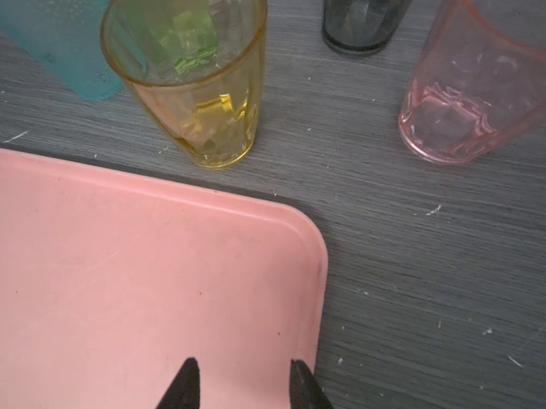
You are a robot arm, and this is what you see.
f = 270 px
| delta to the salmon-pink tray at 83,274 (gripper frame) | Left: 11 cm / down: 3 cm / forward: 9 cm |
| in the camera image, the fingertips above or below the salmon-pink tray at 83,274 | Below |
